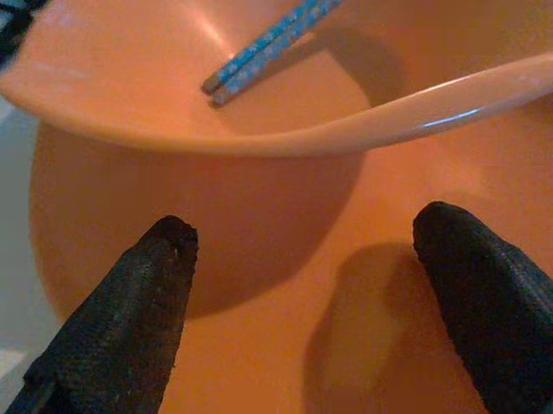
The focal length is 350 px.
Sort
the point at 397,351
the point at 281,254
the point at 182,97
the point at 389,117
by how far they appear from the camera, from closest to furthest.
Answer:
the point at 389,117, the point at 397,351, the point at 281,254, the point at 182,97

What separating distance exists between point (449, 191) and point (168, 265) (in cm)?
9.1

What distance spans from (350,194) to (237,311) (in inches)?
2.12

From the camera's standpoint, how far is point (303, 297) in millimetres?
101

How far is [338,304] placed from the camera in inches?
3.88

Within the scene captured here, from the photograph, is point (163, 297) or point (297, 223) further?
point (297, 223)

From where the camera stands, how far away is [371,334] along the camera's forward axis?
0.303 ft

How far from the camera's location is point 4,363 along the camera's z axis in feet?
0.36

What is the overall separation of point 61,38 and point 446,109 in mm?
119

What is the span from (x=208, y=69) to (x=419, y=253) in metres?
0.12

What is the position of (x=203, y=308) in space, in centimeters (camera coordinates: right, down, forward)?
(-2.2, 2.9, 10.2)

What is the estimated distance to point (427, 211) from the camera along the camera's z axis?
93 mm

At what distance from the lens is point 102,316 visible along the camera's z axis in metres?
0.06

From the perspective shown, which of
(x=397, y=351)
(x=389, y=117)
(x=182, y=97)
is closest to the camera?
(x=389, y=117)

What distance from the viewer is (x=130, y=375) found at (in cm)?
6.2

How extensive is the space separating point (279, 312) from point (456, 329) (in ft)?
0.15

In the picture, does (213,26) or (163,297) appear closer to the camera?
(163,297)

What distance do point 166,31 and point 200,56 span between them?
0.02m

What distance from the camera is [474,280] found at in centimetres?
7.4

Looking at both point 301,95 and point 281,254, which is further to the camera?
point 301,95

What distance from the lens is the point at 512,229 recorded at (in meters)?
0.10

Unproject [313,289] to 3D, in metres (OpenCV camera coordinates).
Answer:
(0.010, 0.023, 0.102)

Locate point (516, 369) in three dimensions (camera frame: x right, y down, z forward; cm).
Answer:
(4.2, 2.9, 6.2)
